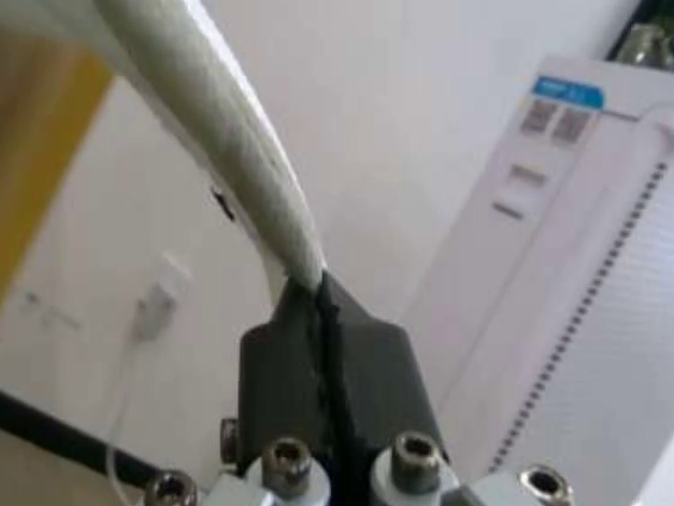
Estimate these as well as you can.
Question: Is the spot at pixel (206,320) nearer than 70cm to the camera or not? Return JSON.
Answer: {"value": false}

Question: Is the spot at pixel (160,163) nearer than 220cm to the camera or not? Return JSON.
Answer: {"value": true}

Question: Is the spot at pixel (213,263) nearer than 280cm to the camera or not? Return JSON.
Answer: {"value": true}

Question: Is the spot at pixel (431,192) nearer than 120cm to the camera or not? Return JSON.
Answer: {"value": false}

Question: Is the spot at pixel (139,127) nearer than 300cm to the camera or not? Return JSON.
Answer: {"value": true}

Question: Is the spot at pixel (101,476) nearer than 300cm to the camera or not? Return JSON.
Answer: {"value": true}

